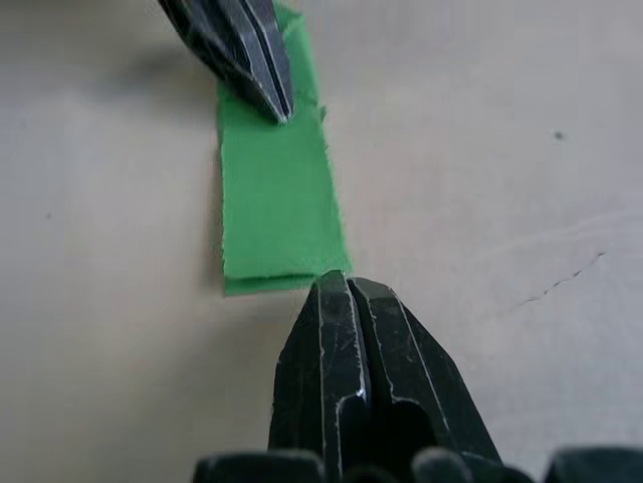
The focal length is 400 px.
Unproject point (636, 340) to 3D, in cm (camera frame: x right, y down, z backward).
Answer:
(8.7, 2.8, -10.6)

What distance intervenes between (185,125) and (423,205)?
0.09 m

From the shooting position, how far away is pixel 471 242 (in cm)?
12.0

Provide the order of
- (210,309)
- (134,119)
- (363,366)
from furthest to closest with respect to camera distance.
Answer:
(134,119)
(210,309)
(363,366)

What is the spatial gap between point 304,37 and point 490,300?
0.12 m

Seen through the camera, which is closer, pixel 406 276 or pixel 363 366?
pixel 363 366

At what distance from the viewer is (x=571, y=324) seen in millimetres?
109

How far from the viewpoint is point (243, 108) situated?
143mm

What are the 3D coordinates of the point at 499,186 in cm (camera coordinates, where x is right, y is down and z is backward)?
(5.9, -1.7, -12.8)

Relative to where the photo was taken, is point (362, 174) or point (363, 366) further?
point (362, 174)

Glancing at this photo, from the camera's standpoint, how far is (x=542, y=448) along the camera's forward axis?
94 millimetres

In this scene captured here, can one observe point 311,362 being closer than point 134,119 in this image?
Yes

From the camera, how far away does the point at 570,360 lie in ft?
0.34

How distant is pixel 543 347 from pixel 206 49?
0.451 ft

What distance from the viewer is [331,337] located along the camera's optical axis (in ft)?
0.22

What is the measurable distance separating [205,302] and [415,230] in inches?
2.58

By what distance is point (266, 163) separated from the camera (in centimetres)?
13.2

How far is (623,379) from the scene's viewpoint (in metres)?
0.10

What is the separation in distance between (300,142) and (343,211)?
0.03 m

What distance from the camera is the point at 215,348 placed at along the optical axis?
0.10 m

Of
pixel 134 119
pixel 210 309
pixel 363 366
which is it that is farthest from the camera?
pixel 134 119

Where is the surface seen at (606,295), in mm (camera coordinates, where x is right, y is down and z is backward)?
(83, 17, -112)
